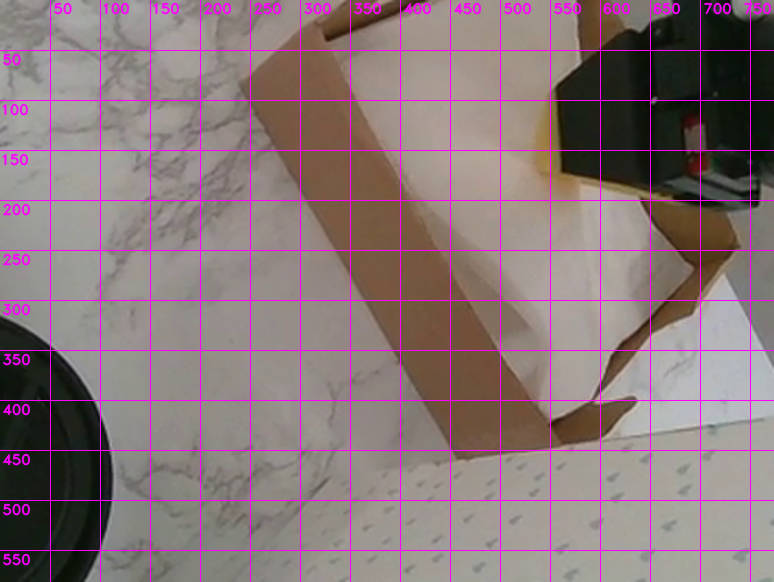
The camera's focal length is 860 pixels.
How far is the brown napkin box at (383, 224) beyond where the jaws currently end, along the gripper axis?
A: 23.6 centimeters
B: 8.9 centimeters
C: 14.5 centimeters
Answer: A
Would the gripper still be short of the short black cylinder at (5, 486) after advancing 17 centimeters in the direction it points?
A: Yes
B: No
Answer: B
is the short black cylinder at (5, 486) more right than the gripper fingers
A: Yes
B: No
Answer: B
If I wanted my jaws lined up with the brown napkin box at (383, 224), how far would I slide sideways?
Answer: Right: 0.5 centimeters.
